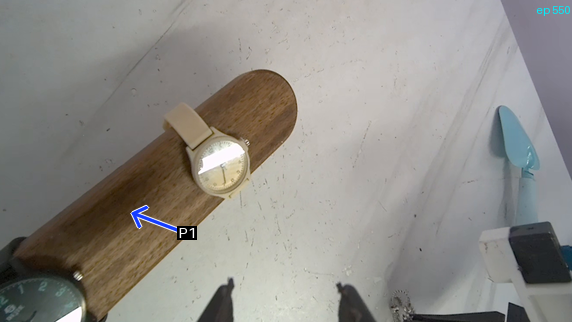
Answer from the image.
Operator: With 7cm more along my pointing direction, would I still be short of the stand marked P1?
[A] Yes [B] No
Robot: B
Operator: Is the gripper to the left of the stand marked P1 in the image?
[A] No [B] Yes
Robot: A
